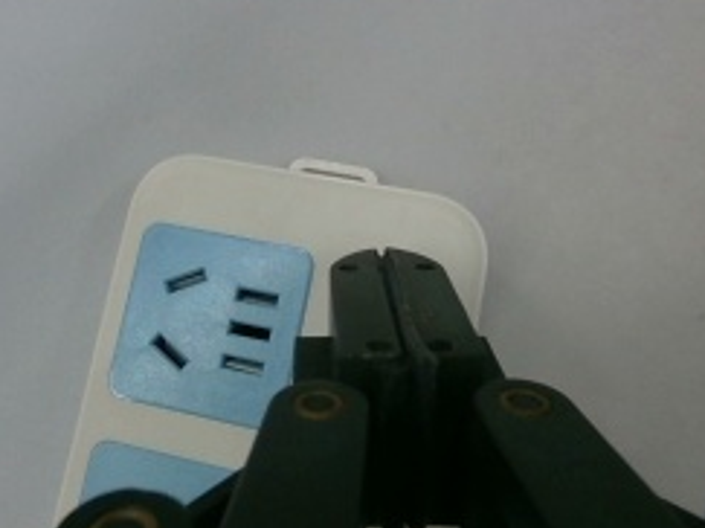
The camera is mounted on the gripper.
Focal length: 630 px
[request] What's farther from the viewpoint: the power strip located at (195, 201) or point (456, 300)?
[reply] My answer is the power strip located at (195, 201).
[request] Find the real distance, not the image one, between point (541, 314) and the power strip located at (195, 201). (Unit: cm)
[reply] My estimate is 7.9 cm.
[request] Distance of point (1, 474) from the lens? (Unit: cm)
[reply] Estimated at 14.6 cm.
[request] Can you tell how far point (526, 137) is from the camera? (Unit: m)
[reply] About 0.149 m from the camera.
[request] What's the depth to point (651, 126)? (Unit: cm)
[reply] Looks like 14.7 cm.
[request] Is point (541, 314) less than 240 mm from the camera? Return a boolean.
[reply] true
